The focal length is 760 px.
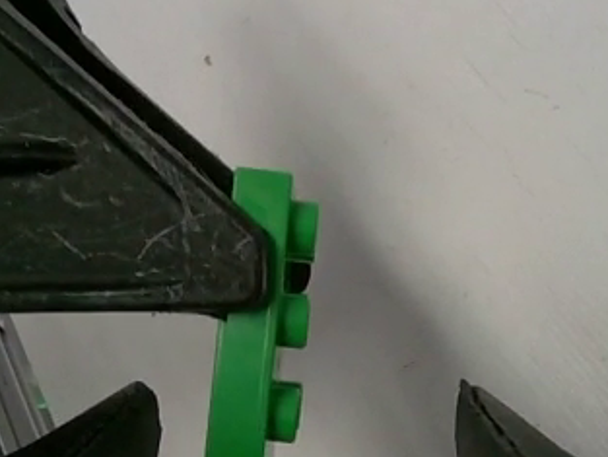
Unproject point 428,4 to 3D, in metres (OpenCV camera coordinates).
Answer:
(0.053, -0.094, 0.332)

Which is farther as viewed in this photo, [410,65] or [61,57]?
[410,65]

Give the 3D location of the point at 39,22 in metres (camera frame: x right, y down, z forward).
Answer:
(-0.054, -0.042, 0.165)

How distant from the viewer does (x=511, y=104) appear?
29.9cm

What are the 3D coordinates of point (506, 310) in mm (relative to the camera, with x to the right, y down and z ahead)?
(77, 31, 283)

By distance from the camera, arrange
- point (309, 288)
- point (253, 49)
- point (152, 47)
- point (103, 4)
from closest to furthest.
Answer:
point (309, 288) < point (253, 49) < point (152, 47) < point (103, 4)

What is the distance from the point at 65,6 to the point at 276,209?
0.276 feet

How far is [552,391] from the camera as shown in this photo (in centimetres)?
26.6

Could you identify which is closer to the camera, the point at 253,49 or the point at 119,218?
the point at 119,218

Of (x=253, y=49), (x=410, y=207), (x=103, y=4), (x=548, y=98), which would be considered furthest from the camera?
(x=103, y=4)

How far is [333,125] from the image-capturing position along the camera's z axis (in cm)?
35.1

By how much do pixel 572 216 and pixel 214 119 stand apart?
0.642 ft

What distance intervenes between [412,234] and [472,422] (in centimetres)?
18.6

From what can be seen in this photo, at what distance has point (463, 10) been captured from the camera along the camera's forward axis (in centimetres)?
32.1

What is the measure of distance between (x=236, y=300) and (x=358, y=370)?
0.687 feet

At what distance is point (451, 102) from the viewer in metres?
0.316

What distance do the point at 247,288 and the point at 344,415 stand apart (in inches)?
8.43

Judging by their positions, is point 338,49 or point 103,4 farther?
point 103,4

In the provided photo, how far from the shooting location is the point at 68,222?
0.119 m

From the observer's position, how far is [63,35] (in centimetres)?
16.5

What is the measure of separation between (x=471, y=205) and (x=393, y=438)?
9.9cm

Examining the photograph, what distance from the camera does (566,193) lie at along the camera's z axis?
0.913 ft

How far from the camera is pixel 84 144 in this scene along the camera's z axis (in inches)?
4.73
